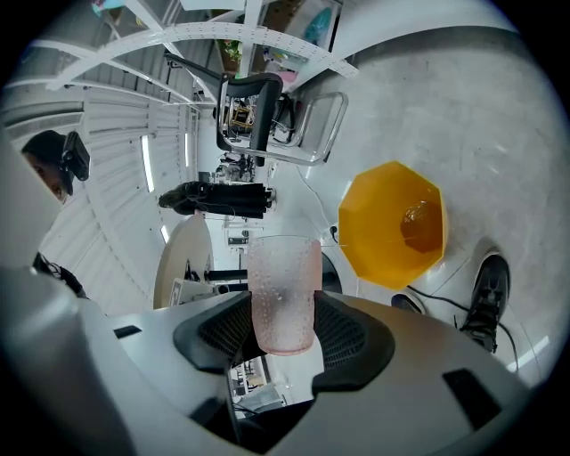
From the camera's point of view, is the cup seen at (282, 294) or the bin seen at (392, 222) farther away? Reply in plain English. In this photo, of the bin seen at (392, 222) and the cup seen at (282, 294), the more distant one is the bin.
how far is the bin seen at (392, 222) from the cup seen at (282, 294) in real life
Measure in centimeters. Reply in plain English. The bin seen at (392, 222) lies at a distance from the cup seen at (282, 294) of about 39.3 centimeters.
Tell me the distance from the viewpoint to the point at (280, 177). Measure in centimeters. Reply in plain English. Along the camera's viewing axis, the point at (280, 177) is 175.5 centimeters out.
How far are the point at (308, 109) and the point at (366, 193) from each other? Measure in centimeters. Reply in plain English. The Euclidean distance from the point at (308, 109) to the point at (366, 193) measures 115.3 centimeters.
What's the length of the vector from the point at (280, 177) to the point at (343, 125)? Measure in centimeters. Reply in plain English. The real-world distance between the point at (280, 177) and the point at (343, 125) is approximately 118.8 centimeters.
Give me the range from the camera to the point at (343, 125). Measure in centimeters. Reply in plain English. Looking through the camera, the point at (343, 125) is about 63.5 centimeters away.
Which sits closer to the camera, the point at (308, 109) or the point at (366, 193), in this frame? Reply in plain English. Weighing the point at (308, 109) against the point at (366, 193) for camera distance, the nearer is the point at (366, 193).
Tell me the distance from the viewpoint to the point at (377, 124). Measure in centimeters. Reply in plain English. The estimated depth of the point at (377, 124) from the camera is 43.8 centimeters.
